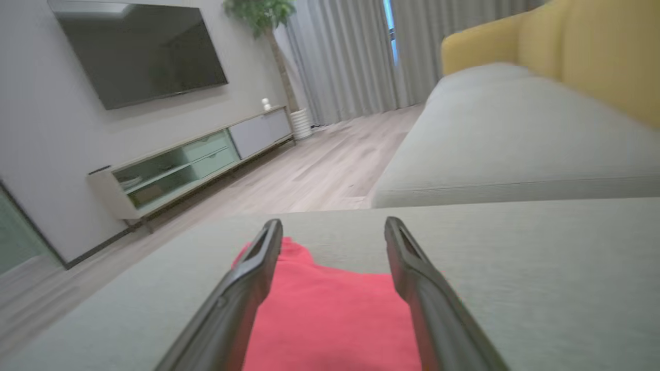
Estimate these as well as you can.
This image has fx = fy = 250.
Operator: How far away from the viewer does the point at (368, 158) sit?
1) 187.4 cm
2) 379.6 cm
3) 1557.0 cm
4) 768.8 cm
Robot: 1)
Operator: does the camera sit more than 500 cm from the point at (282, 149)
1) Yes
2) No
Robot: 2)
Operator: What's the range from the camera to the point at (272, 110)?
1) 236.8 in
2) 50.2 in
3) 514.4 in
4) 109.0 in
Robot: 4)
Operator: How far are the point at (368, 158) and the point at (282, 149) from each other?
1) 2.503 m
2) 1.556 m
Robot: 2)
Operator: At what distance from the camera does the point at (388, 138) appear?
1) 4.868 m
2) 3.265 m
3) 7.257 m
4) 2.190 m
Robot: 4)
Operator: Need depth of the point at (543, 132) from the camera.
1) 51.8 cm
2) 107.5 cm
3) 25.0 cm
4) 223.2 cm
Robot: 1)
